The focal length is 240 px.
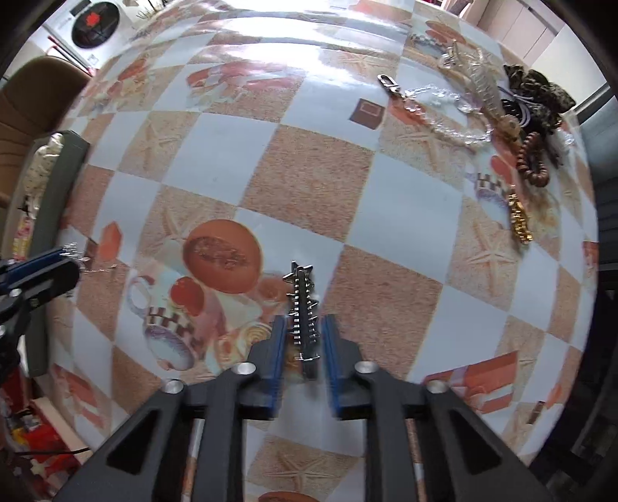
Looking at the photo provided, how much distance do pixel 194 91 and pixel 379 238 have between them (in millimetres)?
191

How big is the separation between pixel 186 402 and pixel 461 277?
157mm

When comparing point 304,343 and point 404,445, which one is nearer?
point 404,445

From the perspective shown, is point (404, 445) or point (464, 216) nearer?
point (404, 445)

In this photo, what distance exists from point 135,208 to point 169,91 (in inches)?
4.67

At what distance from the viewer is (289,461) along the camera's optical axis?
0.12 meters

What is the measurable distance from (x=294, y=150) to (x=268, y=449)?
7.75 inches

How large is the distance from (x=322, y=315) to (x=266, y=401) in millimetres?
67

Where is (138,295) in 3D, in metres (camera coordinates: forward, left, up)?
(0.136, 0.115, -0.022)

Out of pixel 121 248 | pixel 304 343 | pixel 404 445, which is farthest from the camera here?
pixel 121 248

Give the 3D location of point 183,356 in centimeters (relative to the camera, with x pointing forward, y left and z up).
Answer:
(13.1, 7.7, -6.0)

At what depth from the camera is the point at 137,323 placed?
134 mm

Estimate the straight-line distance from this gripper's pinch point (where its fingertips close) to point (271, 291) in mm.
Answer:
28

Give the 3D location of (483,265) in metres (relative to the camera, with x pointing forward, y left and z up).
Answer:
(0.124, -0.120, -0.001)

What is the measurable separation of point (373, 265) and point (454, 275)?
0.178 ft

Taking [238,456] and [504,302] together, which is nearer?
[238,456]

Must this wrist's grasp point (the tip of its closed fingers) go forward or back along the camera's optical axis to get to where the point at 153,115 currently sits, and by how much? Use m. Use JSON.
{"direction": "forward", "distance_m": 0.020}

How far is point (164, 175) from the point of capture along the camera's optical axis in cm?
14.2

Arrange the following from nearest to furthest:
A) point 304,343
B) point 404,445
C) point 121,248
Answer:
point 404,445, point 304,343, point 121,248

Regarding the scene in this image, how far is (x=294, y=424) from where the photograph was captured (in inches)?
4.87

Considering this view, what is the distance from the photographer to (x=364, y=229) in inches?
5.15

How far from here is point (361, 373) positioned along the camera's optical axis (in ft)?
0.24

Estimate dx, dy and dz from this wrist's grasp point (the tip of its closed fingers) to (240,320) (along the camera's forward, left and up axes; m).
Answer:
(0.002, 0.037, 0.004)

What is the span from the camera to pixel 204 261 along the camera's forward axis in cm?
13.5

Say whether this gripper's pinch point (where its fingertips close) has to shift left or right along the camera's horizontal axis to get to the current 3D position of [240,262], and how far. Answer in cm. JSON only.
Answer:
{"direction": "left", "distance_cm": 3.7}

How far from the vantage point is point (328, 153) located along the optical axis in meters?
0.14

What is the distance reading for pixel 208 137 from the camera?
0.465 ft
